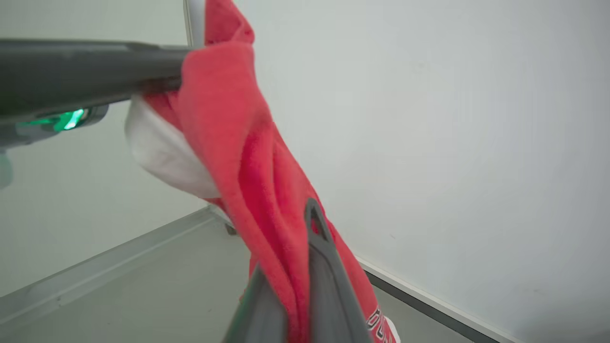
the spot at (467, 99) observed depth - 17 in.
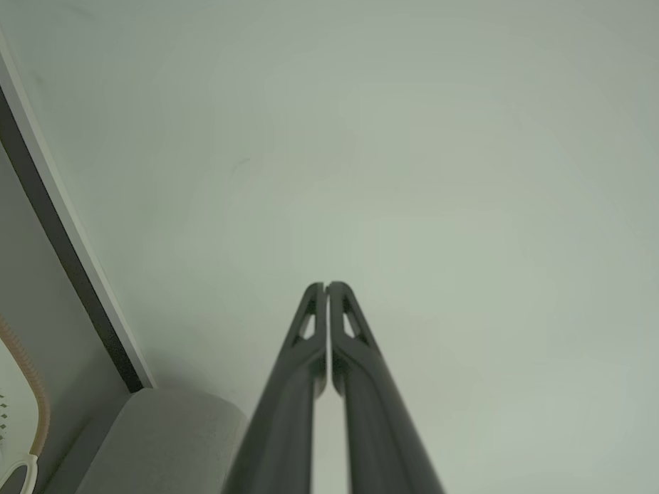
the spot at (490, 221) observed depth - 23 in.
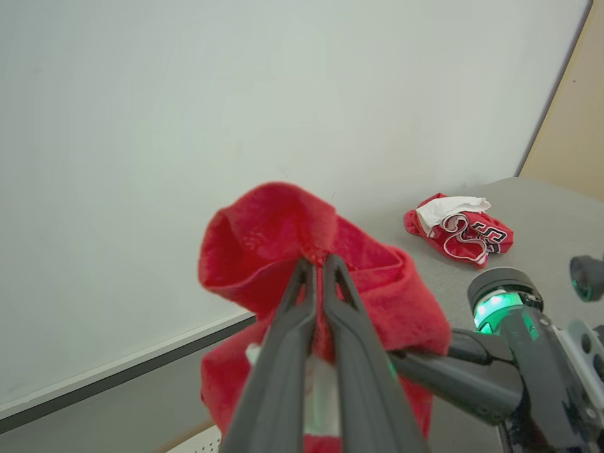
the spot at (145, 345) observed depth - 26 in.
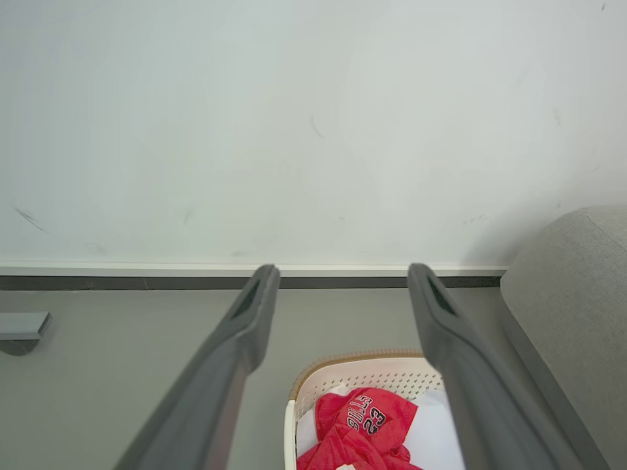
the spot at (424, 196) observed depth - 25 in.
